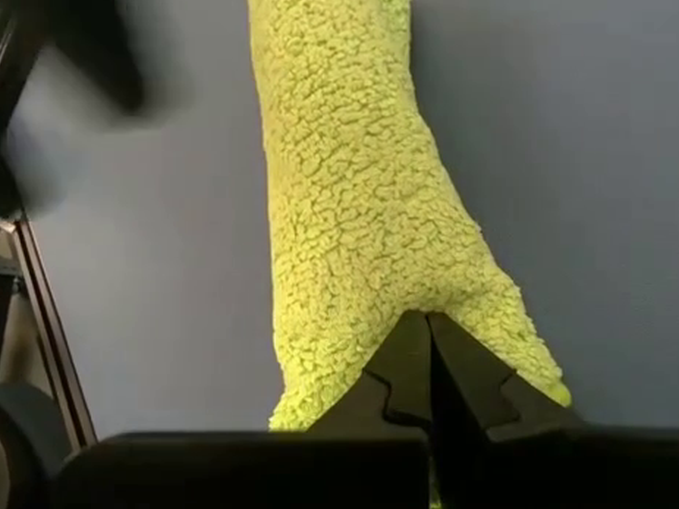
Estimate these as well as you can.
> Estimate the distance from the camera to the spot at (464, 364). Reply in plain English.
The camera is 0.076 m from the spot at (464, 364).
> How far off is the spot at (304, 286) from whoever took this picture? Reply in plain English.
Estimated at 0.124 m.
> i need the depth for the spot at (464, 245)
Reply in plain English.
I'd say 0.117 m.
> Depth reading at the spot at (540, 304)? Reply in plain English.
The depth is 0.134 m.
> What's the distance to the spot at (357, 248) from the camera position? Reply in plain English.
Its depth is about 0.120 m.
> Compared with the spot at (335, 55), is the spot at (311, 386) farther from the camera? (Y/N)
N.
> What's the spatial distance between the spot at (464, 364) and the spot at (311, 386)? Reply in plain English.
Somewhere around 0.049 m.
